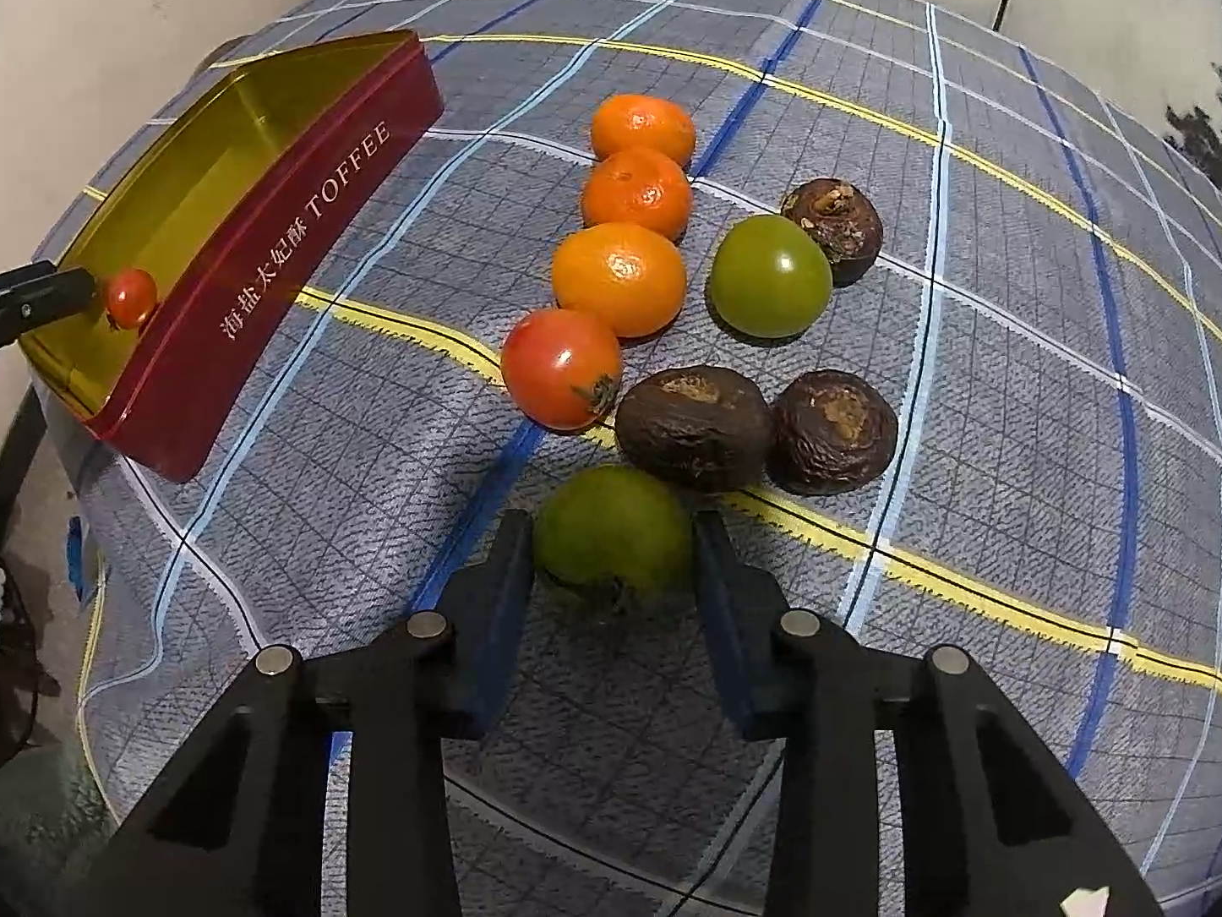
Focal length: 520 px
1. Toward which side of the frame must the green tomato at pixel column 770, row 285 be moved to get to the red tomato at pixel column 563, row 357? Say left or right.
left
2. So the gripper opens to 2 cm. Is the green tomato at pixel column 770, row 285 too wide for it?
yep
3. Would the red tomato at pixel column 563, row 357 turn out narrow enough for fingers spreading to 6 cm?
yep
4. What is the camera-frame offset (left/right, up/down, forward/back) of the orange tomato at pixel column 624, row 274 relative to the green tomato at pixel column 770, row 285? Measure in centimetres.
left 4 cm, then up 0 cm, then forward 0 cm
